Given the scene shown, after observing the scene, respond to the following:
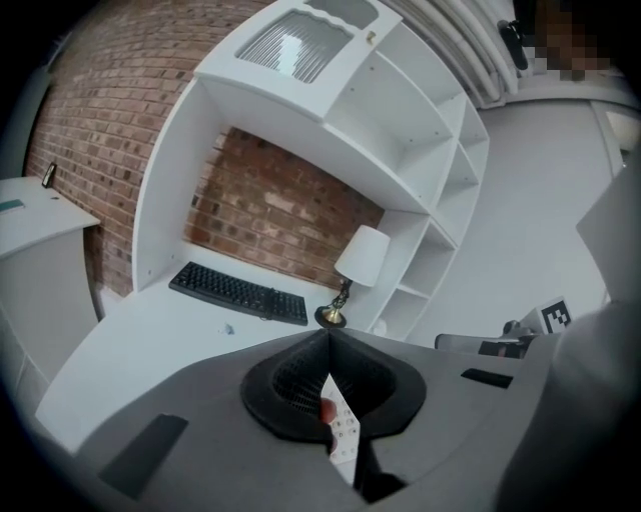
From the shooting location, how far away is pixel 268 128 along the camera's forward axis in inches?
12.71

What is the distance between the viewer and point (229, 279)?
0.450m

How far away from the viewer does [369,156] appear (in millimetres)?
296

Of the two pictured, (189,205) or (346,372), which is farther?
(189,205)

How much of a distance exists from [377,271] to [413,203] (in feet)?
0.792

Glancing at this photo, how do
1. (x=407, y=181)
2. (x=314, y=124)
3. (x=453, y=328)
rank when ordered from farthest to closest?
(x=453, y=328) > (x=407, y=181) > (x=314, y=124)

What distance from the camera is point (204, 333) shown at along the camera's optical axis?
0.891 feet

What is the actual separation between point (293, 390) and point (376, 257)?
43.9cm

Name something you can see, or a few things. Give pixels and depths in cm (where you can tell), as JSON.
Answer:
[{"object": "keyboard", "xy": [238, 293], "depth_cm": 42.0}, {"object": "telephone", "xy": [341, 431]}]

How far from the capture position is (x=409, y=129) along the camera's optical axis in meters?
0.437

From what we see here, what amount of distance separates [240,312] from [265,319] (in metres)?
0.076

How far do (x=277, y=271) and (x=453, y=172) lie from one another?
2.991 feet

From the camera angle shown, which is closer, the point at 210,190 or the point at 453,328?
the point at 210,190

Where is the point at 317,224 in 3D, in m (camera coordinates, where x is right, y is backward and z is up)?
(-0.024, -0.623, 0.133)

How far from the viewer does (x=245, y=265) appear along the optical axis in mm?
515

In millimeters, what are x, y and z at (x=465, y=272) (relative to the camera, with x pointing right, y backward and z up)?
(802, -674, -92)

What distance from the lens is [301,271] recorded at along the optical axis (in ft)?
2.205

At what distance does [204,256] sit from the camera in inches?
17.51
